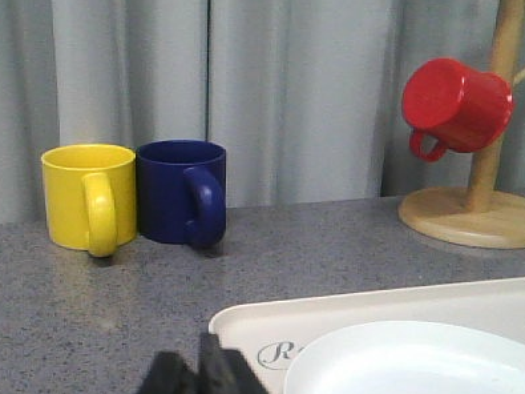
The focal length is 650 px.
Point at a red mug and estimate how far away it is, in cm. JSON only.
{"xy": [453, 104], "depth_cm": 55.5}
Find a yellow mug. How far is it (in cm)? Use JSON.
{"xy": [89, 197], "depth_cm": 56.7}
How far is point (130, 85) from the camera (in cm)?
67.4
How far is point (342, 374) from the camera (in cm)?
42.3
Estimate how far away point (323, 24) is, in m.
0.66
